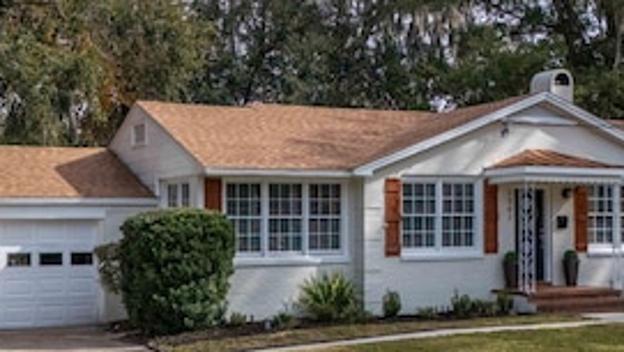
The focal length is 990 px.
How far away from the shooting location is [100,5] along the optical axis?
1010 inches

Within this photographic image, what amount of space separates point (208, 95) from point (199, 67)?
3.89 metres

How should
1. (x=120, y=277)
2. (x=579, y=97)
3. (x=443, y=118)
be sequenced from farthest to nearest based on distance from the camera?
1. (x=579, y=97)
2. (x=443, y=118)
3. (x=120, y=277)

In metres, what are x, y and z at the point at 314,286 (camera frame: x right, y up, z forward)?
(0.05, -1.94, 17.31)

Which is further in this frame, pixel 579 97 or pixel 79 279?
pixel 579 97

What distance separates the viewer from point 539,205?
1937 centimetres

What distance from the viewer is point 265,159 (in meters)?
17.4

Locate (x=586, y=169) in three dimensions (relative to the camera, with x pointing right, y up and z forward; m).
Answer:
(5.21, 0.13, 18.61)

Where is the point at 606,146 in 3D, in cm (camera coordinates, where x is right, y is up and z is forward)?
(599, 61, 1989)

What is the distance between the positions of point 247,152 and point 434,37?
17.7m

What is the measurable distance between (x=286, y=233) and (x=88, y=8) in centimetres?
1041

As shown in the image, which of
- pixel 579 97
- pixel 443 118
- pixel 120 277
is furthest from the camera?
pixel 579 97

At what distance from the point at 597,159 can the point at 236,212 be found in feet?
24.6

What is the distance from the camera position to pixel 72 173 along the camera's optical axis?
1912 cm

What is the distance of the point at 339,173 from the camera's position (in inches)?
691

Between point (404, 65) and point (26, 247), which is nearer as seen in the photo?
point (26, 247)

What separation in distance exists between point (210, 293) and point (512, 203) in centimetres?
647

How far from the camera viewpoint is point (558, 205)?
63.3 feet

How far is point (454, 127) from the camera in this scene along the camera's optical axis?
1829 cm

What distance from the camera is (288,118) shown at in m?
20.4

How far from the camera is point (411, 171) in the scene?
18.1m

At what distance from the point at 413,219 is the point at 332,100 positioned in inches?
599

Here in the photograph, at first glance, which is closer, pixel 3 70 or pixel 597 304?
pixel 597 304
